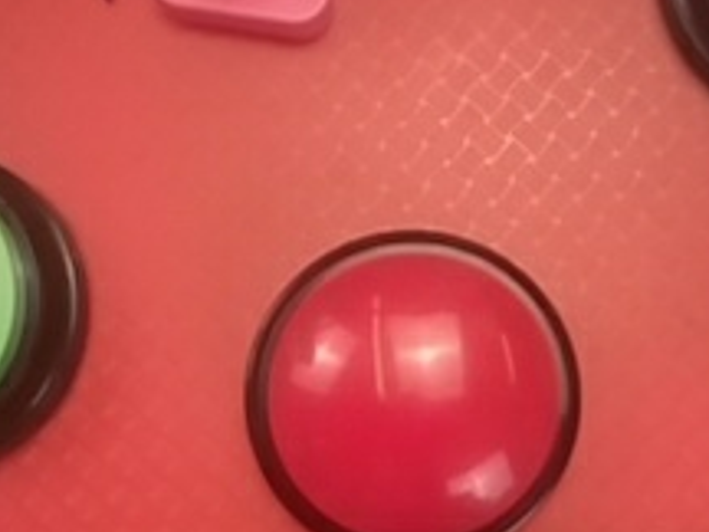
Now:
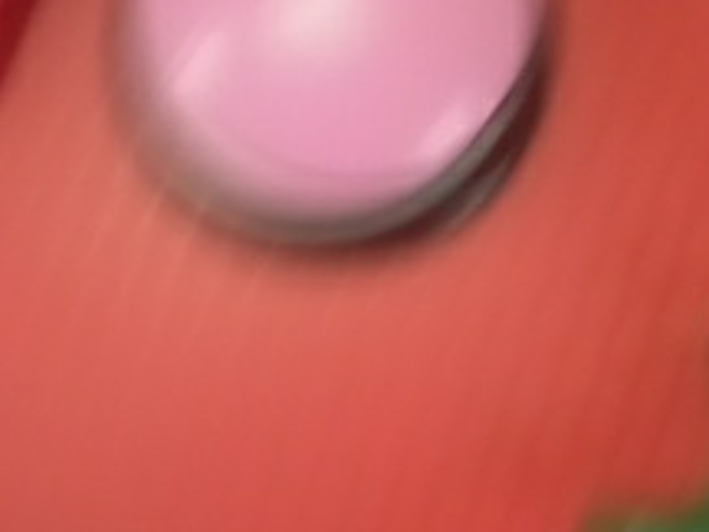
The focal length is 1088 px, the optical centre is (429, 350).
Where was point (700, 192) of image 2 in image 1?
out of view
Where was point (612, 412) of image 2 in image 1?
out of view
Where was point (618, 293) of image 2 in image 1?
out of view
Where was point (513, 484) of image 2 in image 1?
out of view
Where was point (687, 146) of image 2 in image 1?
out of view
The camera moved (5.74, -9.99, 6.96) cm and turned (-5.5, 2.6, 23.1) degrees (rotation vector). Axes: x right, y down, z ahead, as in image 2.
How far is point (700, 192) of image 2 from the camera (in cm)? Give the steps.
Same point in image 1: out of view, so can't triangulate
Estimated depth ≈ 22.4 cm
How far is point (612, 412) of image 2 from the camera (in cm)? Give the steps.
Same point in image 1: out of view, so can't triangulate
Estimated depth ≈ 22.3 cm
